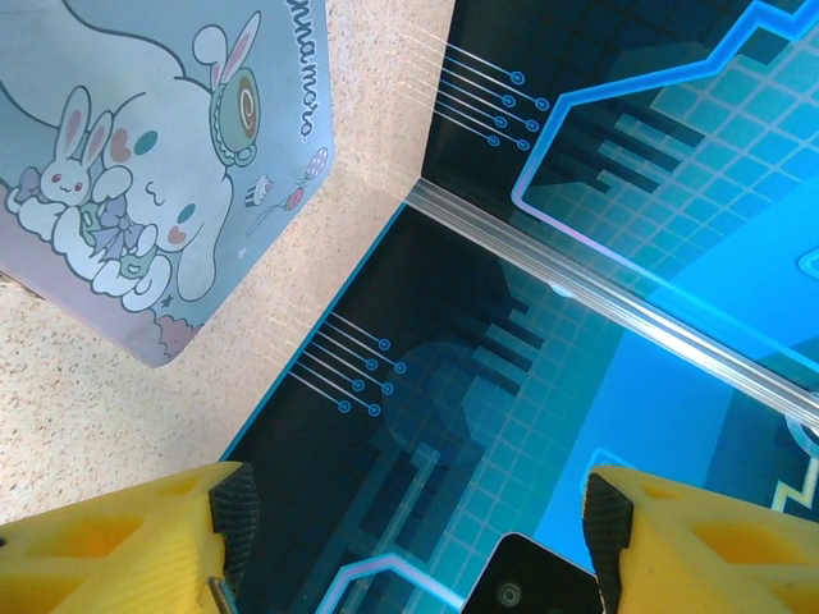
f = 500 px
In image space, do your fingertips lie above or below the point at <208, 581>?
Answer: The fingertips appear above the point at <208, 581> in the picture.
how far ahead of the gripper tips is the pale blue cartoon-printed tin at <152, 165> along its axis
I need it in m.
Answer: About 0.073 m along the axis.
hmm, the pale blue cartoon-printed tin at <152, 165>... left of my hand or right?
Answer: left
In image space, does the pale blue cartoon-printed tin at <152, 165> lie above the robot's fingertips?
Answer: Yes.
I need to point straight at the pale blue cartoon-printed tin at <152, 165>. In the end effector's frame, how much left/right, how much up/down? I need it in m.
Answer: The gripper should go 0.075 m to the left and 0.045 m up.
